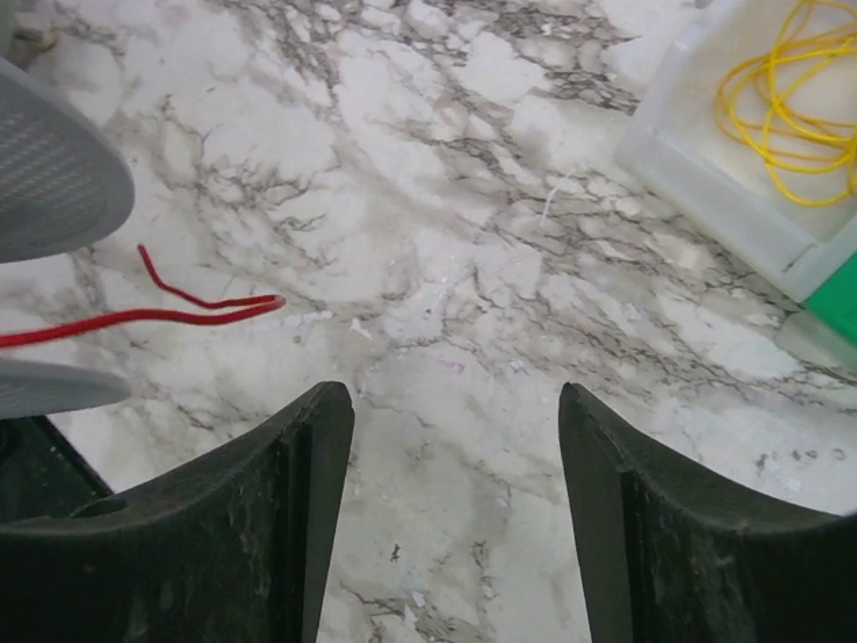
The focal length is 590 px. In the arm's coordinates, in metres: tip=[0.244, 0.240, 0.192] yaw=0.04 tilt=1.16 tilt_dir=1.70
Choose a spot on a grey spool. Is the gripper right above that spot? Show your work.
Grey spool: at (11, 174)
Where the gripper would land: (533, 445)
Error right in the picture ≈ -0.119 m
Error up in the picture ≈ 0.062 m
Picture right, in the arm's axes = (cos(yaw), sin(yaw)) = (cos(0.04), sin(0.04)) = (0.999, 0.040)
Picture up, in the arm's axes = (-sin(yaw), cos(yaw)) = (-0.040, 0.999)
Move = error right * picture right + error up * picture up = -0.119 * (0.999, 0.040) + 0.062 * (-0.040, 0.999) = (-0.121, 0.057) m
Goal = tip + move = (0.244, 0.240) + (-0.121, 0.057) = (0.123, 0.297) m
Length of the move = sqrt((-0.121)^2 + 0.057^2) = 0.134 m
Lined up (within 0.02 m)? 0.134 >= 0.02, so no
